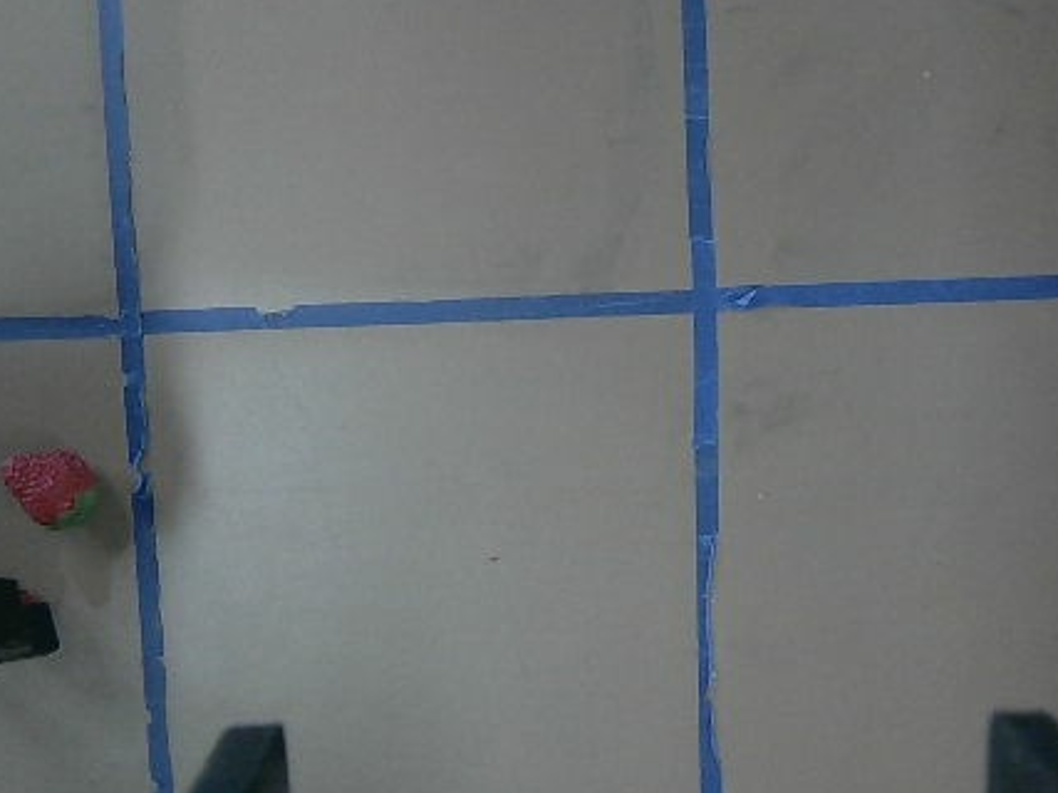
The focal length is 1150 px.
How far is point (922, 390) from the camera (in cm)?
48.5
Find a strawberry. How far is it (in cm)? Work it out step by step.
Pixel: (53, 486)
Edges: (49, 452), (49, 526)
Apparent size = 526 - 452 = 74 px
Actual size ~ 3.0 cm
Depth = focal length * actual size / apparent size = 1150 * 3.0 / 74 = 46.6 cm
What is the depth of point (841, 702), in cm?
50.1
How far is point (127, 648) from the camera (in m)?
0.505
